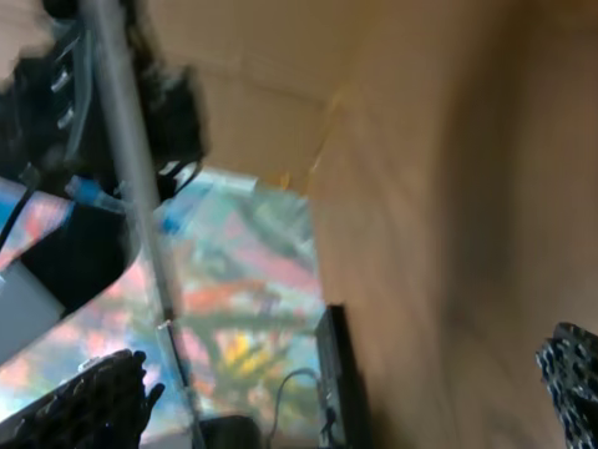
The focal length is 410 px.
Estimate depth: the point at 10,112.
approximately 23.2 cm

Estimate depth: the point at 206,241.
approximately 94.0 cm

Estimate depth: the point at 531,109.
approximately 26.1 cm

